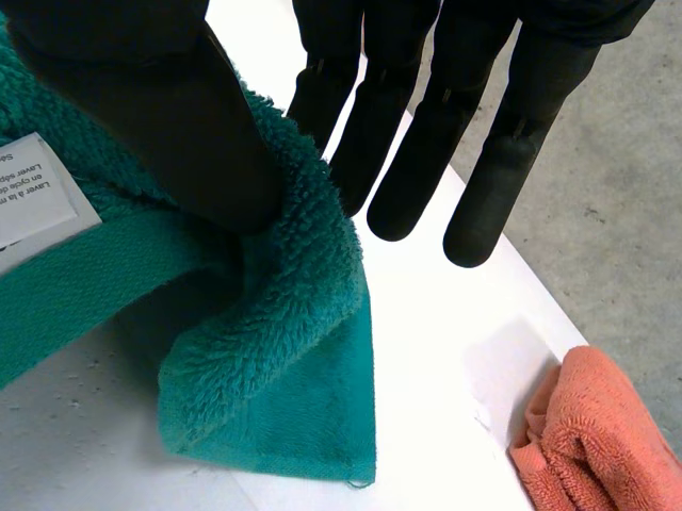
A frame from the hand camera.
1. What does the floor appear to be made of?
It appears to be concrete.
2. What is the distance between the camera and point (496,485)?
9.6 inches
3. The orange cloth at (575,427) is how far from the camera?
9.4 inches
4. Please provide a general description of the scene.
A black robotic hand is positioned over a white surface, with its thumb touching a thick piece of fabric that bears a printed label. Another piece of folded fabric rests near the edge of the surface. A grey floor is visible beyond it.
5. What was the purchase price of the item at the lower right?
The photo does not show its price.
